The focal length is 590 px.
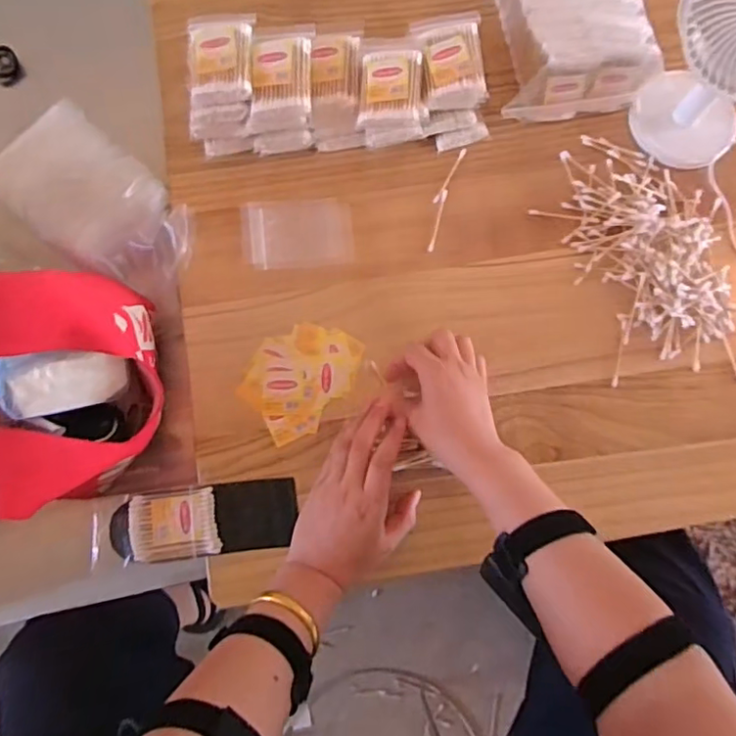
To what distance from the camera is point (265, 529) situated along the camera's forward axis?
0.553 meters

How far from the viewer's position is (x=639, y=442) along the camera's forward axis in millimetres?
579

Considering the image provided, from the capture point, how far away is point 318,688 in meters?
1.010

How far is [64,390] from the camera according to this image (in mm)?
469

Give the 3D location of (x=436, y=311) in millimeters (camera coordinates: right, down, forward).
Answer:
(71, -58, 614)

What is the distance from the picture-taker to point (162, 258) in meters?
0.590

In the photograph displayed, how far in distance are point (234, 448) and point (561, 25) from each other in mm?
540

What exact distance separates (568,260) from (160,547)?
0.492 meters

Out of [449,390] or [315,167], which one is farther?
[315,167]

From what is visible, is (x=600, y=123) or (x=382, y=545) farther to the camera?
(x=600, y=123)

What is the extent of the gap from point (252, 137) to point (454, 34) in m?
0.224

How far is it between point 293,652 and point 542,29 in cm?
62.4

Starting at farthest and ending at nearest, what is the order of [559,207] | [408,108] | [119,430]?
1. [559,207]
2. [408,108]
3. [119,430]

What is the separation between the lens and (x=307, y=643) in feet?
1.462

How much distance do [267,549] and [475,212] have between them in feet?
1.331

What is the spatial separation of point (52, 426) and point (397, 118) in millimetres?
409

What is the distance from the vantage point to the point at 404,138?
62.3 centimetres

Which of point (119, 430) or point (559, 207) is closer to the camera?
point (119, 430)

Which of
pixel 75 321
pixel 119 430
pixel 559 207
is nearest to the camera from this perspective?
pixel 75 321

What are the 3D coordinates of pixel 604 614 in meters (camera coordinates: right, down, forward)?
(0.157, 0.164, 0.394)

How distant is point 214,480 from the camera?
56.5 cm

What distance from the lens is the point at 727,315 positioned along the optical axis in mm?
600

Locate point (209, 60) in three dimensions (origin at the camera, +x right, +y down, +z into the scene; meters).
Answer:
(-0.148, -0.289, 0.555)
